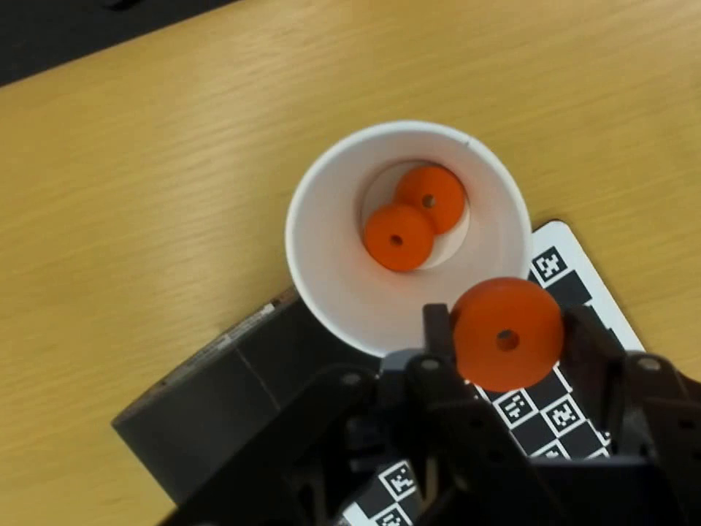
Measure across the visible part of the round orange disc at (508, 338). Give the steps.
Real size ≈ 3.5 cm
Edge pixels: (501, 277), (515, 389)
Size in pixels = √((515 - 501)² + (389 - 277)²) = 113 px
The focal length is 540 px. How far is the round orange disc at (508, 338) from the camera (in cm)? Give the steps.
Depth = focal length × real size / size in pixels = 540 × 3.5 / 113 = 16.7 cm
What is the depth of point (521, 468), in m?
0.09
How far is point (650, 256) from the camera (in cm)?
29.8
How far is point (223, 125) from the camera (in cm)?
29.3
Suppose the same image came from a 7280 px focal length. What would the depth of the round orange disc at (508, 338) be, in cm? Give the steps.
Depth = focal length × real size / size in pixels = 7280 × 3.5 / 113 = 225.5 cm
